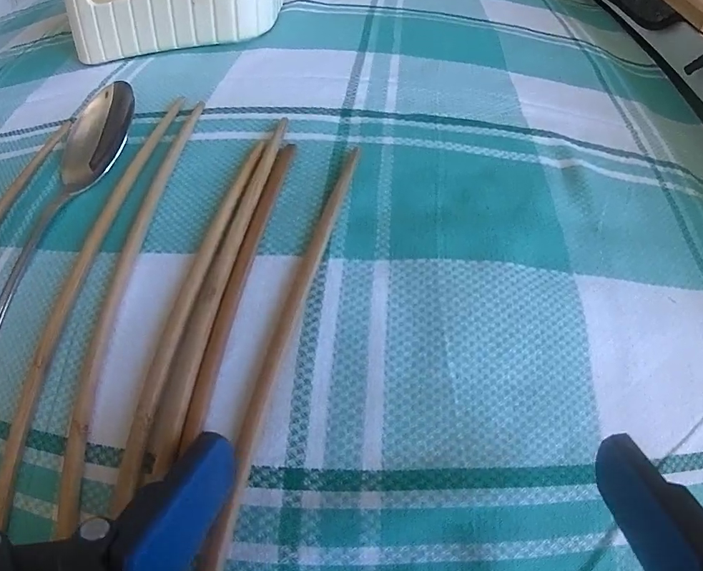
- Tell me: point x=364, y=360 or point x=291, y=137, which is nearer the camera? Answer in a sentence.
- In the depth comparison of point x=364, y=360 and point x=291, y=137, the closer one is point x=364, y=360.
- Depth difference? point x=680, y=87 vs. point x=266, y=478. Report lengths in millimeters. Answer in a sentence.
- Along the depth axis, point x=680, y=87 lies beyond point x=266, y=478 by 162 mm.
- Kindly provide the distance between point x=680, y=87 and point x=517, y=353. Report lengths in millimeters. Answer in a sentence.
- Measured point to point, point x=680, y=87 and point x=517, y=353 are 336 mm apart.
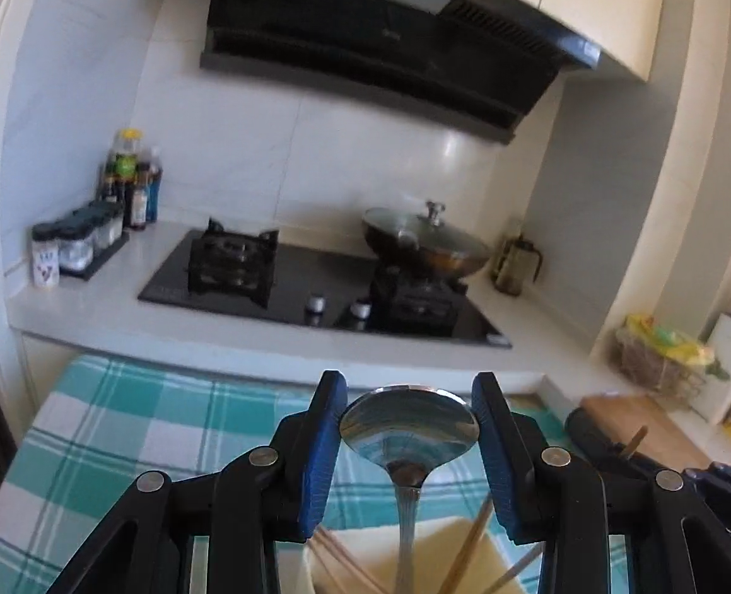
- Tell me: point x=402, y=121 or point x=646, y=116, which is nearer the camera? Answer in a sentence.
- In the depth comparison of point x=402, y=121 and point x=646, y=116, the closer one is point x=646, y=116.
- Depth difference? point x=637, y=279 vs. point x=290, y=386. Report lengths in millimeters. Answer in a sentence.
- Along the depth axis, point x=637, y=279 lies beyond point x=290, y=386 by 191 mm.
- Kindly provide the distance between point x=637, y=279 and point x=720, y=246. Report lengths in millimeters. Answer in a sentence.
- Measured point to point, point x=637, y=279 and point x=720, y=246 are 254 mm apart.
